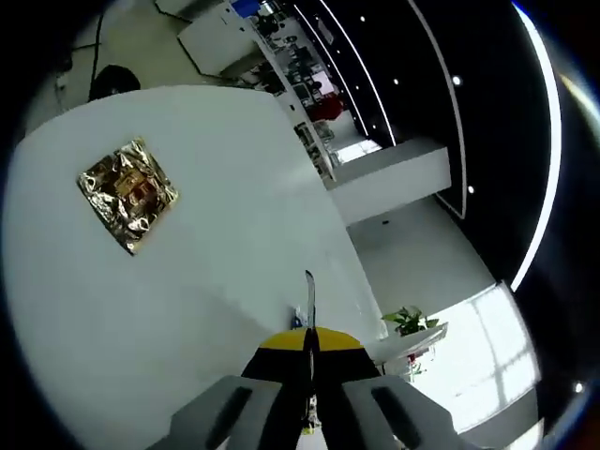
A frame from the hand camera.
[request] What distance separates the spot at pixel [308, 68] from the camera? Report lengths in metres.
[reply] 3.6
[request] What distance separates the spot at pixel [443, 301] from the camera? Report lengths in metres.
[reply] 2.1
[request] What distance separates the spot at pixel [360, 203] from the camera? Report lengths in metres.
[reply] 2.8
